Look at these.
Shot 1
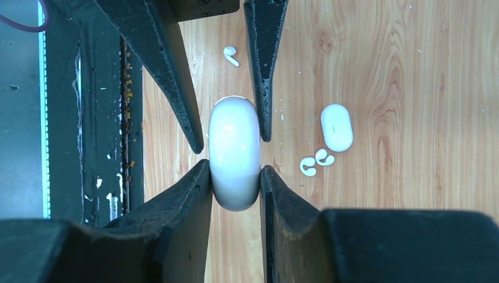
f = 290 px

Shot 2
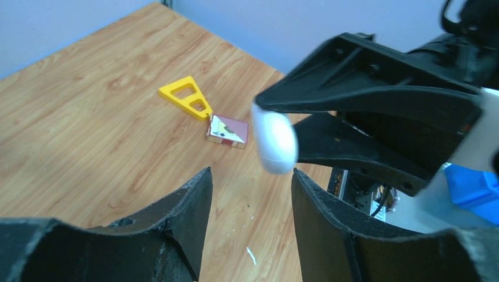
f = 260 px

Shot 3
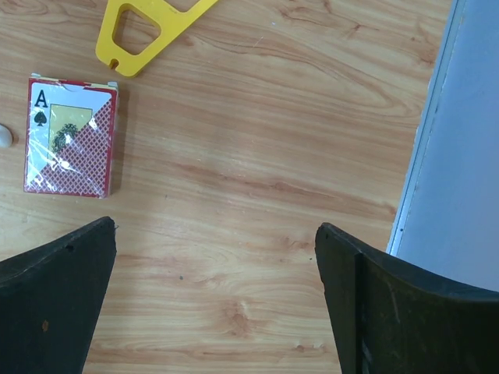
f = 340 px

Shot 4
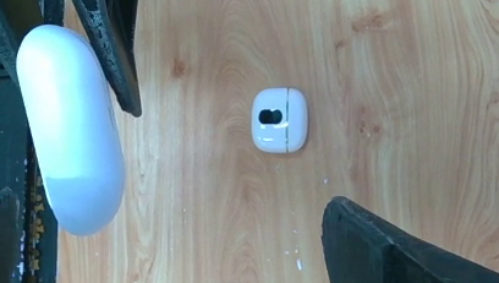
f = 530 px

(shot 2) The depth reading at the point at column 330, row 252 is 2.9 inches.
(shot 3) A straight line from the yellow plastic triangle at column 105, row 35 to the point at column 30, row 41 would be 2.4 inches long.
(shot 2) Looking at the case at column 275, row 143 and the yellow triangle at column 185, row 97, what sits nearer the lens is the case.
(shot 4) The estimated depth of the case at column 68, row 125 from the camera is 5.7 inches.
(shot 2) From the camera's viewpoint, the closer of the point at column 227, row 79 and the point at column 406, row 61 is the point at column 406, row 61.
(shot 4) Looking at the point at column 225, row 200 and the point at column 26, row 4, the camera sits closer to the point at column 26, row 4.
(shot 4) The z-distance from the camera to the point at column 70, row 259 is 17.8 inches.
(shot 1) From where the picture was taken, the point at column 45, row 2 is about 17.0 inches away.
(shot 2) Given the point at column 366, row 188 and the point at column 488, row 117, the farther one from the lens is the point at column 366, row 188.
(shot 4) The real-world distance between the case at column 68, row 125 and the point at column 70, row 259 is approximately 13.5 inches.
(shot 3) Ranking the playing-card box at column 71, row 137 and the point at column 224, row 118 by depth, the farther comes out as the point at column 224, row 118.
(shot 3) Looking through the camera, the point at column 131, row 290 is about 12.3 inches away.
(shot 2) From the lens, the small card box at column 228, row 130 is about 23.1 inches away.
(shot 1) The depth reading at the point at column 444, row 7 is 16.3 inches.
